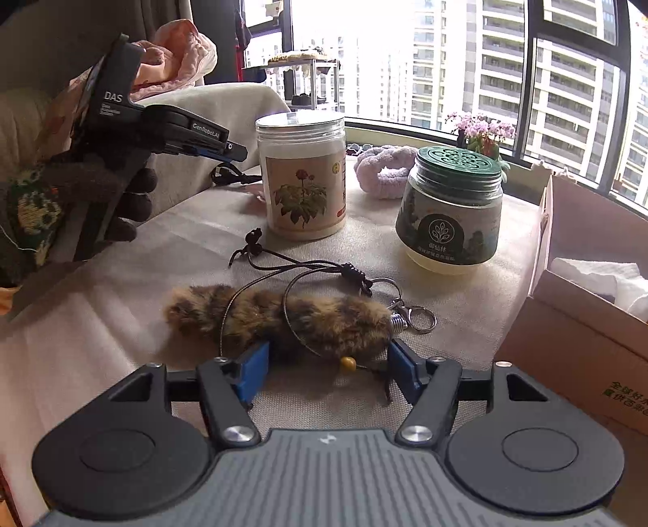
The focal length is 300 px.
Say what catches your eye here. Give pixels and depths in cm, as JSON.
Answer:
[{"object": "pink cardboard box", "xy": [582, 337], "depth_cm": 10.7}, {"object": "white jar", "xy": [302, 174], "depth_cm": 22.3}, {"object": "cloth-covered table", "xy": [101, 324], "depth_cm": 17.8}, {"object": "furry tail keychain", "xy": [279, 320], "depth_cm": 16.0}]

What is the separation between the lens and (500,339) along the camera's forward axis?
6.51 inches

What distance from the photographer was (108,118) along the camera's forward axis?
0.14 meters

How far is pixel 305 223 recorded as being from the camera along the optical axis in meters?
0.25

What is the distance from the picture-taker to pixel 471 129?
1.39m

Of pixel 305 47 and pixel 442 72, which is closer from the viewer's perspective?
pixel 442 72

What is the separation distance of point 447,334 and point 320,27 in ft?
8.70

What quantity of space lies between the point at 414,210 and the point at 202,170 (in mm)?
282

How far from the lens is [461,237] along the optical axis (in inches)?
7.52

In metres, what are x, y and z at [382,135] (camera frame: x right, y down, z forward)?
(0.389, -1.016, 2.029)

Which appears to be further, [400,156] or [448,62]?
[448,62]

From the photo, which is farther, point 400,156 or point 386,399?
point 400,156

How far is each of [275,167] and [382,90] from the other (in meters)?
2.20

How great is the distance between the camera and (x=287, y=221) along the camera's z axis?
252 mm

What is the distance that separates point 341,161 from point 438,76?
6.694ft

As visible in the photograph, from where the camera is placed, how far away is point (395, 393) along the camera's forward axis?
0.470 ft

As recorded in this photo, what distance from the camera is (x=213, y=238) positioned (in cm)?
26.9

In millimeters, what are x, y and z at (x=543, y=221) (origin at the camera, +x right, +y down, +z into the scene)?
(156, -39, 178)
